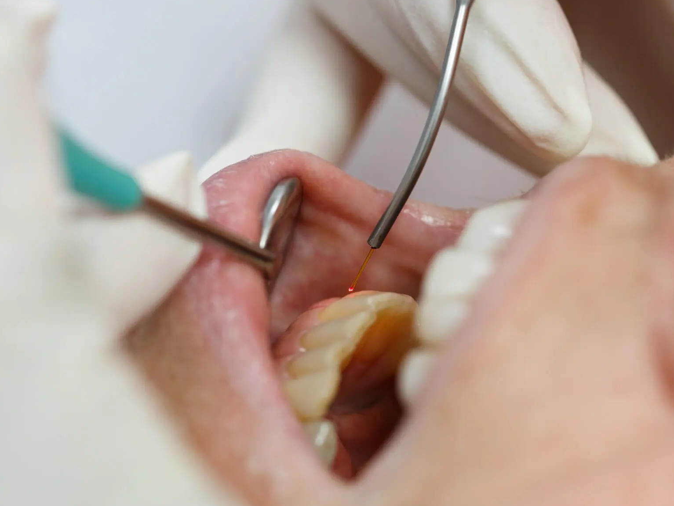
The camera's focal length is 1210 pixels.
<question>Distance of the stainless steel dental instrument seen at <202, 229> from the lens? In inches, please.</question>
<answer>7.6 in</answer>
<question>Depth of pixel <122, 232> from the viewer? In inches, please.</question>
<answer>7.1 in</answer>
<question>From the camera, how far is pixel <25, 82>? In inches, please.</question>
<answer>6.2 in</answer>
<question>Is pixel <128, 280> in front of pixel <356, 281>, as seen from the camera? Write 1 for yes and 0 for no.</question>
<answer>1</answer>
